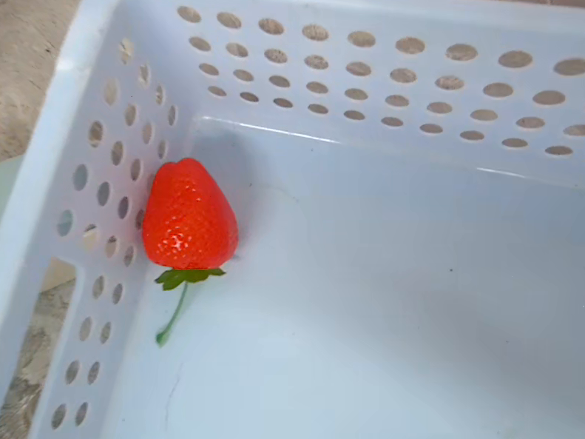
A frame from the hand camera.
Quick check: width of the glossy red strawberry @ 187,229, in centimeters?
3.4 centimeters
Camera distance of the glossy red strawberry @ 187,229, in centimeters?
18.7 centimeters
